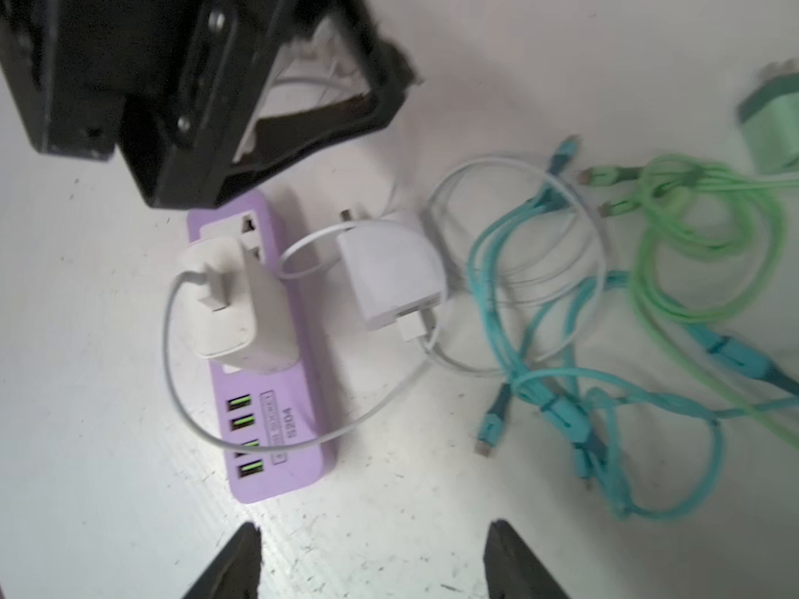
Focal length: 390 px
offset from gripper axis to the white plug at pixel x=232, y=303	2.1 inches to the left; 1.0 inches up
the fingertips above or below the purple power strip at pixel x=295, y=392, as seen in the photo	below
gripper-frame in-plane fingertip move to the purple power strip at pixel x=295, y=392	1.5 inches to the left; 1.3 inches down
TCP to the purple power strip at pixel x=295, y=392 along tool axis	3.9 inches
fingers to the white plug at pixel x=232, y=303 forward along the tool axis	2.9 inches
